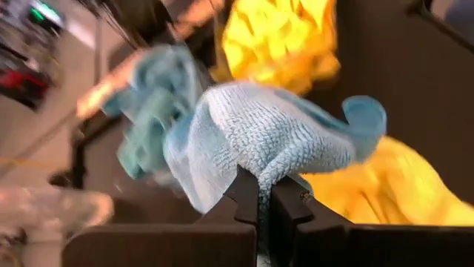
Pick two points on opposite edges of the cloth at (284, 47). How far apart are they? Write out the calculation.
True span ≈ 16.5 cm
Opposite edges: (222, 47), (335, 47)
Span in the image = 335 − 222 = 113 px
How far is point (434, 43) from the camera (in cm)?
30.0
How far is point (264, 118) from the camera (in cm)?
10.1
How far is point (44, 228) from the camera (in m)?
0.42
